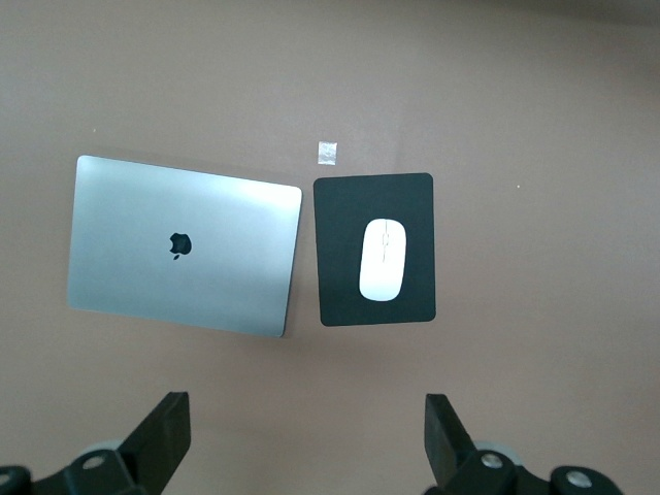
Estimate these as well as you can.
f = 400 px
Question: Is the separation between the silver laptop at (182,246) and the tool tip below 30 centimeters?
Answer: no

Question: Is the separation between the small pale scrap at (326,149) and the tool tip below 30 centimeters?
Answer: no

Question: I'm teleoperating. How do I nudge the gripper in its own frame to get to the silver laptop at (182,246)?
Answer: left by 19.6 centimeters, up by 3.6 centimeters, forward by 38.3 centimeters

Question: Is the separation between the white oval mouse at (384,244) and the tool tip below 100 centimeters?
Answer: yes

